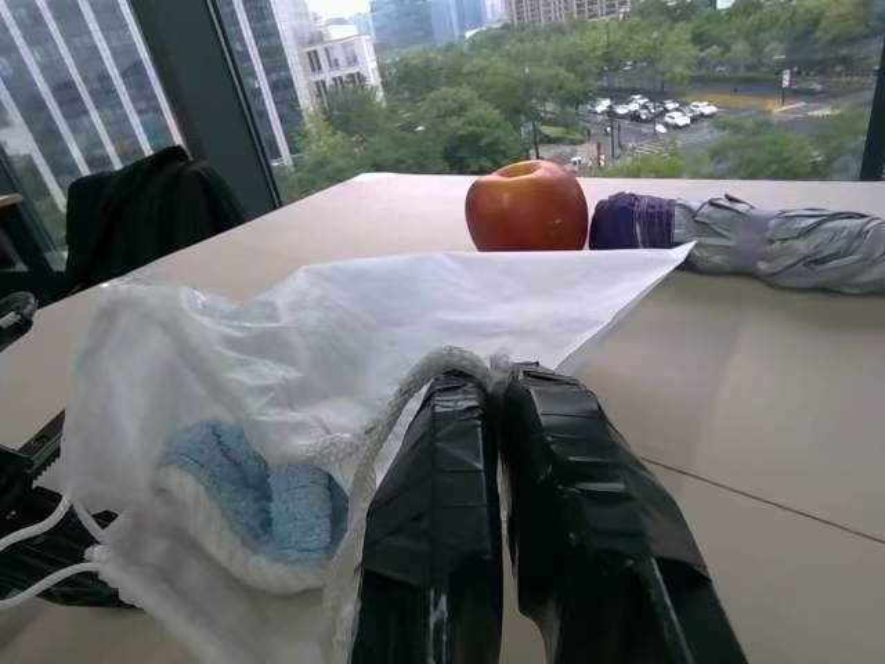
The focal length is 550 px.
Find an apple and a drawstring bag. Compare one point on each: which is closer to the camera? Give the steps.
Apple: at (527, 206), depth ≈ 36.4 cm
Drawstring bag: at (268, 505), depth ≈ 19.5 cm
Depths: 19.5 < 36.4
Closer to the camera: drawstring bag
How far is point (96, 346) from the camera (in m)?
0.18
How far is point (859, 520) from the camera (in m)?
0.18
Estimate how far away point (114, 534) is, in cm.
18.5
